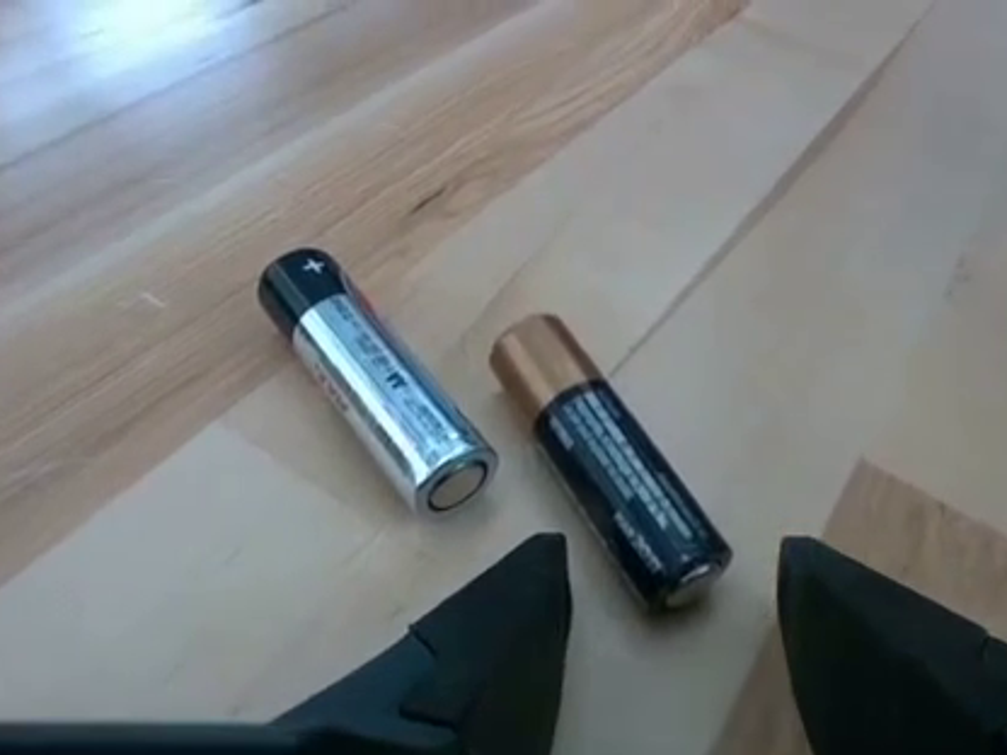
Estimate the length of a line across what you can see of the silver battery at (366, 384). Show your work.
Real size ≈ 1.3 cm
Endpoints: (337, 406), (407, 354)
Size in pixels = √((407 − 337)² + (406 − 354)²) = 87 px
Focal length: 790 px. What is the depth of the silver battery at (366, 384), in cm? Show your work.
Depth = focal length × real size / size in pixels = 790 × 1.3 / 87 = 11.8 cm
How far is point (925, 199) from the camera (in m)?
0.170
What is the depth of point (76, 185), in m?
0.140
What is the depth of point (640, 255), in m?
0.149
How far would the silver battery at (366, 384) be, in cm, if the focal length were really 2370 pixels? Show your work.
Depth = focal length × real size / size in pixels = 2370 × 1.3 / 87 = 35.4 cm
